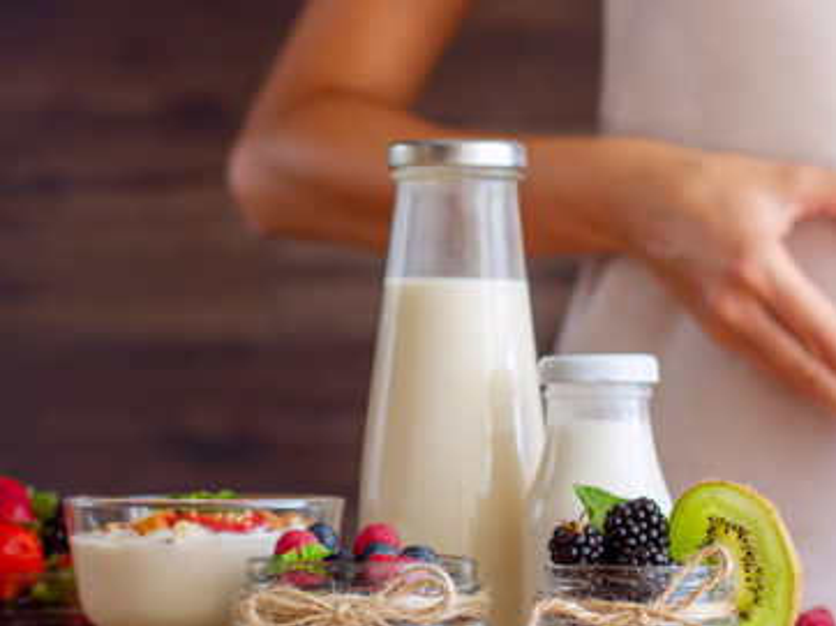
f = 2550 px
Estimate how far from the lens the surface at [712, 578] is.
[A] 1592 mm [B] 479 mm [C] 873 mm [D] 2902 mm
[C]
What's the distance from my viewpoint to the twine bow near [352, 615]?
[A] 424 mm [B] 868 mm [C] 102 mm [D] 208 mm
[B]
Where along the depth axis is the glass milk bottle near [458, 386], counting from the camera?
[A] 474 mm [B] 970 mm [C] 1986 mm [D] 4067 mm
[B]
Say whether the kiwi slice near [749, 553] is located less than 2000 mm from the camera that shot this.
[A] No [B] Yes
[B]
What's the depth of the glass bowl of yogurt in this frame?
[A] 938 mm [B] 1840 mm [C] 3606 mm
[A]
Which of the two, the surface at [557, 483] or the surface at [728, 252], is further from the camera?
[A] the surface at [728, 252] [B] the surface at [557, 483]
[A]
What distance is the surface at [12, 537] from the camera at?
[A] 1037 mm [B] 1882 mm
[A]
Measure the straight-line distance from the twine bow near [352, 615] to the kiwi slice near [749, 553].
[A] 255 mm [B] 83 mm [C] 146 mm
[C]
